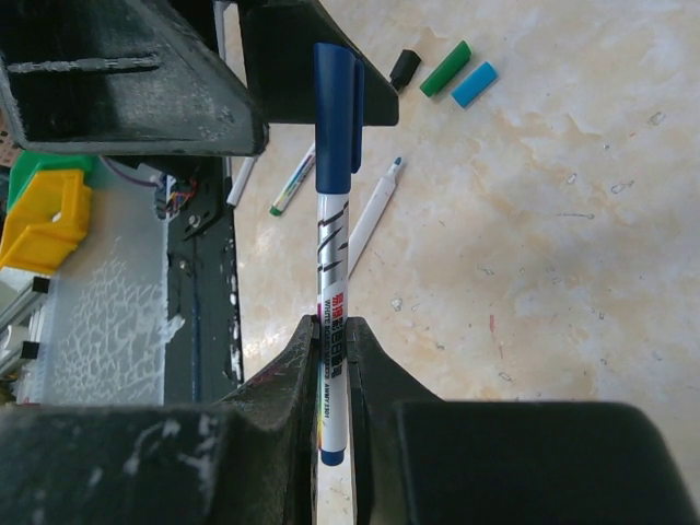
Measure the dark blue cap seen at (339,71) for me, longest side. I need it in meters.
0.040m
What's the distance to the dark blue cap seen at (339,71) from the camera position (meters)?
0.119m
